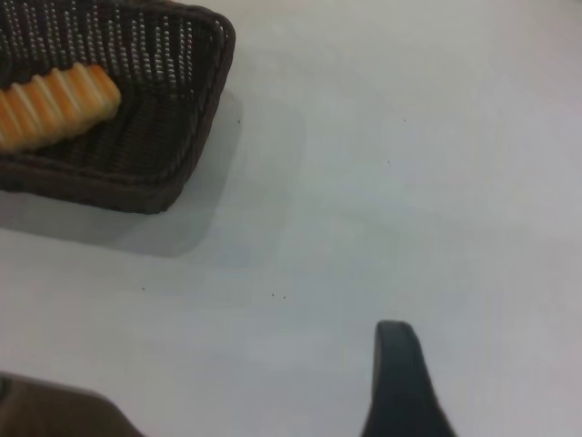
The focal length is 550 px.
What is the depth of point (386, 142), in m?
0.549
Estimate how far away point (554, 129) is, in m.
0.571
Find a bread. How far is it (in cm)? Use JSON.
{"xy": [55, 108], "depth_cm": 48.3}
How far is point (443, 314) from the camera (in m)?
0.459
